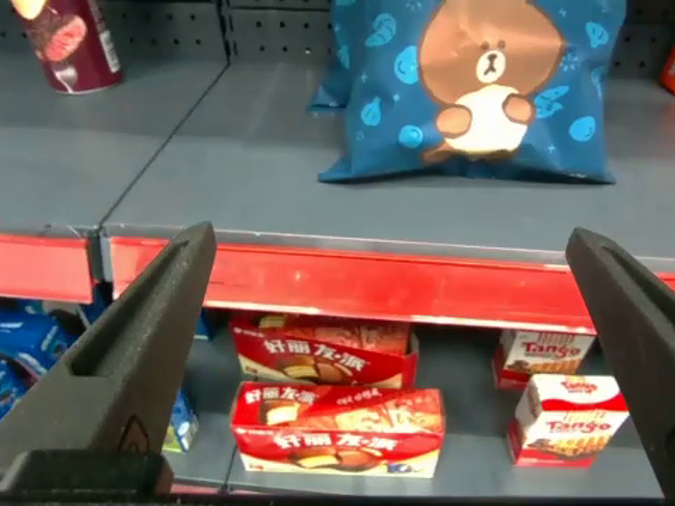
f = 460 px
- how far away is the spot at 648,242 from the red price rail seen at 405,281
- About 5.9 inches.
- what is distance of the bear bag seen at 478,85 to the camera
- About 11.5 inches.
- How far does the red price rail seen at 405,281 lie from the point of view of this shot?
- About 10.7 inches.
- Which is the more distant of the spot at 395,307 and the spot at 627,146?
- The spot at 627,146.
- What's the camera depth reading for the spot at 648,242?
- About 10.5 inches.
